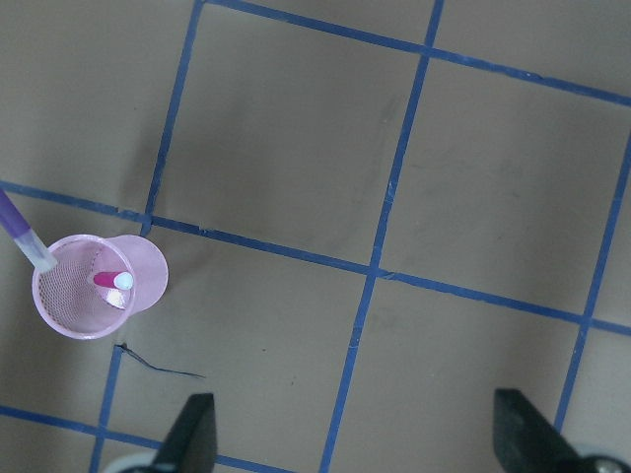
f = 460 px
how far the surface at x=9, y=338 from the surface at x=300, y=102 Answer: Approximately 403 mm.
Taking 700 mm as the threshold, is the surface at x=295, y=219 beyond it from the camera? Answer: No.
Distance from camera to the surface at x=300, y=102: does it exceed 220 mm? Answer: Yes.
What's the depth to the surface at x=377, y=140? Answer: Approximately 485 mm.
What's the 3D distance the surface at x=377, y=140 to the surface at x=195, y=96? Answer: Approximately 197 mm.
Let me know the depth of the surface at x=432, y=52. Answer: Approximately 481 mm.
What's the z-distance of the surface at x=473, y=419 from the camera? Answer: Approximately 500 mm.
